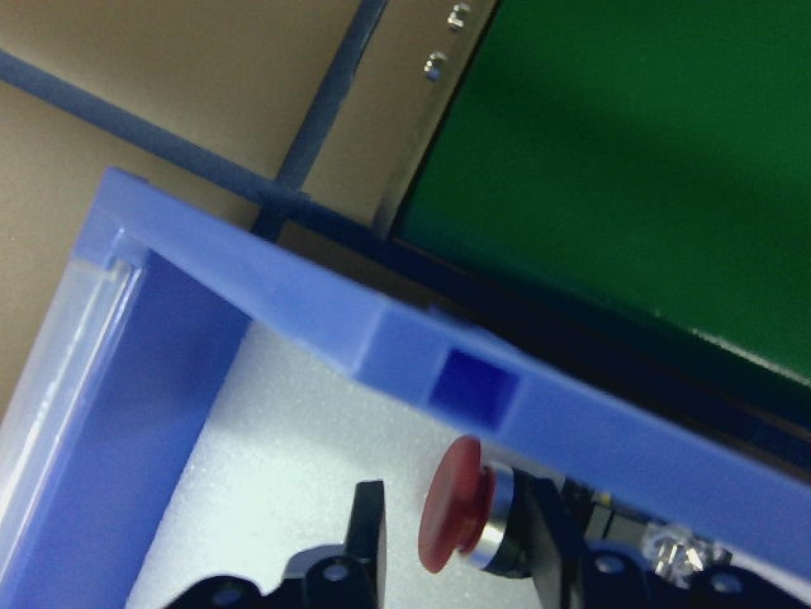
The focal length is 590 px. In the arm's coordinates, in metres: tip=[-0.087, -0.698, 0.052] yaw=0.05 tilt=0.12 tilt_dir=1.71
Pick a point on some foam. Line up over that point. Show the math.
Foam: at (294, 432)
Spot straight below the gripper: (454, 517)
Gap right in the picture: about -0.050 m
Gap up in the picture: about 0.019 m
Picture right, in the arm's axes = (cos(yaw), sin(yaw)) = (cos(0.05), sin(0.05)) = (0.999, 0.050)
Picture up, in the arm's axes = (-sin(yaw), cos(yaw)) = (-0.050, 0.999)
Move = gap right * picture right + gap up * picture up = -0.050 * (0.999, 0.050) + 0.019 * (-0.050, 0.999) = (-0.051, 0.016) m
Goal = tip + move = (-0.087, -0.698) + (-0.051, 0.016) = (-0.138, -0.682) m
Length of the move = sqrt((-0.051)^2 + 0.016^2) = 0.053 m
Lined up to begin with (within 0.02 m)? 0.053 >= 0.02, so no
